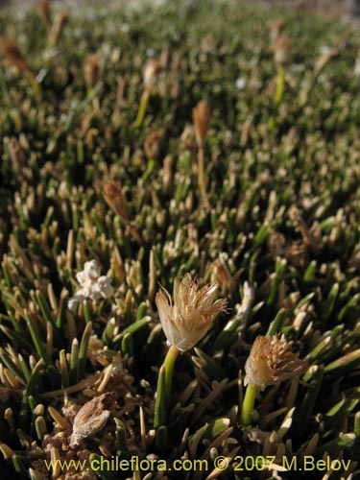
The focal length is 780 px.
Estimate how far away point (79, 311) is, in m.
0.17
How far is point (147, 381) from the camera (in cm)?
16.2
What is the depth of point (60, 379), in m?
0.16
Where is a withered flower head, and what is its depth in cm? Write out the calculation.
Position in the image: (188, 311)
Edge pixels: (172, 345), (210, 283)
Apparent span = √((210 − 172)² + (345 − 283)²) = 73 px
Physical span ≈ 1.2 cm
Distance = focal length × physical span / apparent span = 780 × 1.2 / 73 = 12.8 cm
